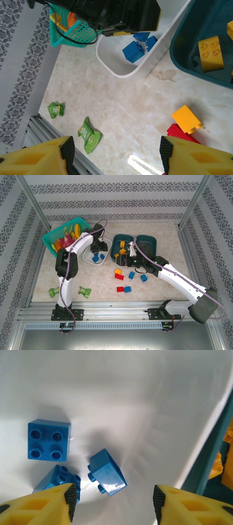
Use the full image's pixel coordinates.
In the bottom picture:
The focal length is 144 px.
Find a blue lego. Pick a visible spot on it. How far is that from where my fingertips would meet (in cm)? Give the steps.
Where the fingertips would meet: at (115, 490), depth ≈ 9.4 cm
Blue lego: at (106, 473), depth ≈ 12.4 cm
Forward = object depth − fingertip depth = 12.4 − 9.4 = 3.0 cm
Right of the fingertips ≈ -0.7 cm
Down from the fingertips ≈ -0.5 cm
Total distance = √(forward² + right² + down²) = √(3.0² + (-0.7)² + (-0.5)²) = 3.1 cm
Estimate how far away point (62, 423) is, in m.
0.128
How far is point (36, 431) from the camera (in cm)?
11.4
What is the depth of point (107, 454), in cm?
13.7
